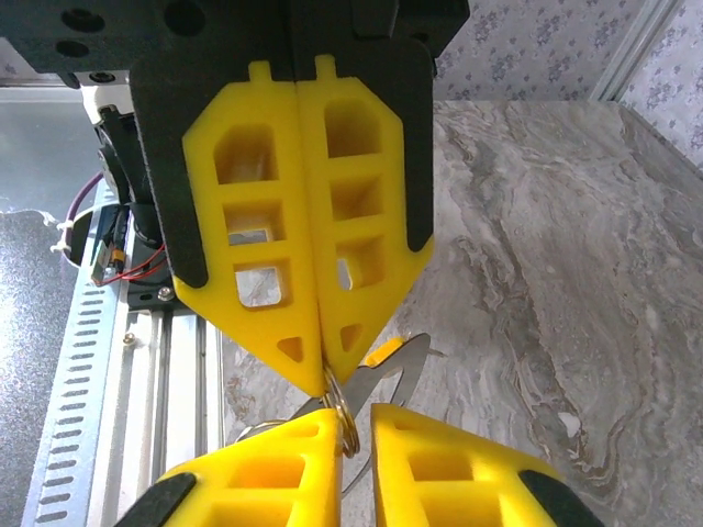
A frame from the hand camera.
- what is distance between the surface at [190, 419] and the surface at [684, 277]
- around 22.1 in
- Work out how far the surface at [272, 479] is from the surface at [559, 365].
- around 15.8 in
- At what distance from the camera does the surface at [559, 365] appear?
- around 16.1 in
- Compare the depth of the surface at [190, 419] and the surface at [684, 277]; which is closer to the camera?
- the surface at [190, 419]
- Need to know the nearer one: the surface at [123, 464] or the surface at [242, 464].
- the surface at [242, 464]
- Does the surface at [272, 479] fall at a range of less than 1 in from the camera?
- nope
